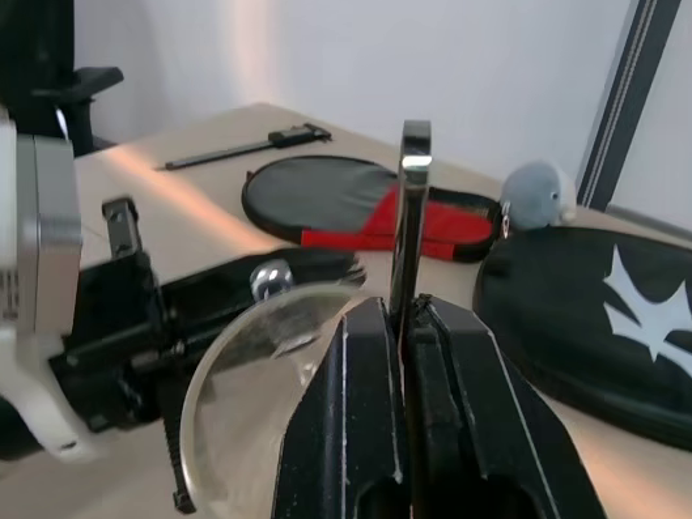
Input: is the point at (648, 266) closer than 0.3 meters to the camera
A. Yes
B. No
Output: B
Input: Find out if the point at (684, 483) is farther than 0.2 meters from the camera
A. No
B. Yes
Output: B
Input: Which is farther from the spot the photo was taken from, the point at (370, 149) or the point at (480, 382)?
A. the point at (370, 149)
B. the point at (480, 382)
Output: A
